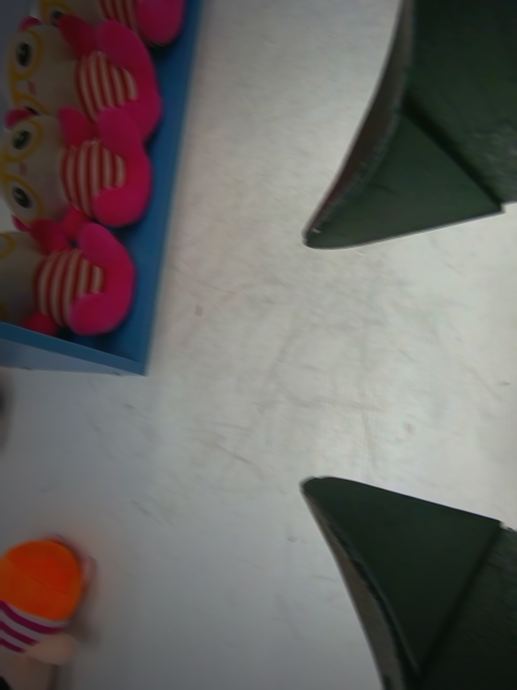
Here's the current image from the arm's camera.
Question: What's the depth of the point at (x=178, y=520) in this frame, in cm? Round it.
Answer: 40 centimetres

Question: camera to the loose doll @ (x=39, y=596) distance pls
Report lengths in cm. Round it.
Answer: 36 centimetres

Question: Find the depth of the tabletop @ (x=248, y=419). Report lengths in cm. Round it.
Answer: 39 centimetres

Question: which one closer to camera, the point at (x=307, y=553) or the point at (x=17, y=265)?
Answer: the point at (x=307, y=553)

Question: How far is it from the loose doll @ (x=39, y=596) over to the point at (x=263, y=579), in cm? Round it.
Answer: 20 centimetres

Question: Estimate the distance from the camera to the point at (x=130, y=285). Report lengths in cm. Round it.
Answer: 43 centimetres

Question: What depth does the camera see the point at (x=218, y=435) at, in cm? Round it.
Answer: 40 centimetres

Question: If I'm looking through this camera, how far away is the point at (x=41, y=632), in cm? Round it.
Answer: 36 centimetres

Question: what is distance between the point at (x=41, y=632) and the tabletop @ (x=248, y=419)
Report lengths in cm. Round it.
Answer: 25 centimetres

